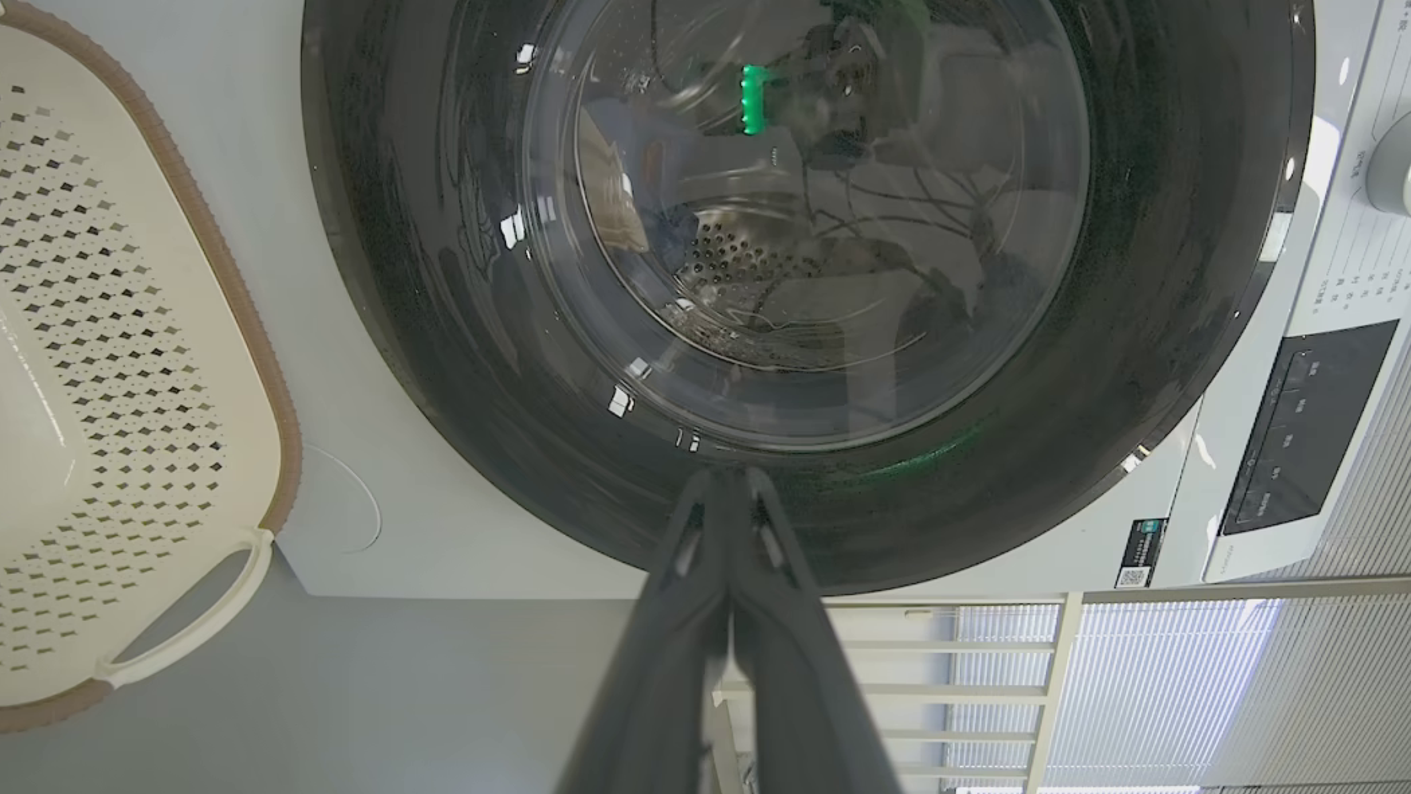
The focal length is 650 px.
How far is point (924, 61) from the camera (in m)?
0.322
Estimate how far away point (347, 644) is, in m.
0.613
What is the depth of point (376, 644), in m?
0.659
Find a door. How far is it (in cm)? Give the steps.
Location: (426, 238)
Opposite edges: (332, 247), (1258, 247)
Apparent size = 1258 − 332 = 926 px
True size ≈ 44.0 cm
Depth = focal length × true size ÷ apparent size = 650 × 44.0 ÷ 926 = 30.9 cm
